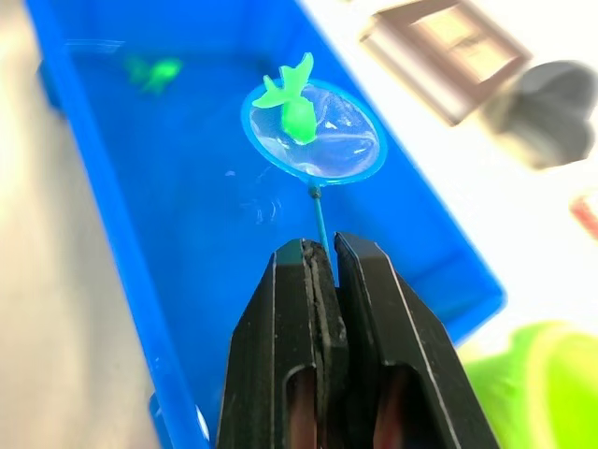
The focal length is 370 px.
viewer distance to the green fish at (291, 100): 185 millimetres
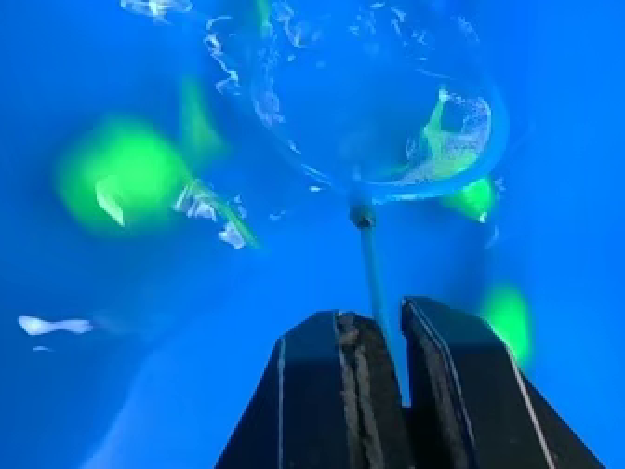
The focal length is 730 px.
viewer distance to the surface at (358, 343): 79 millimetres
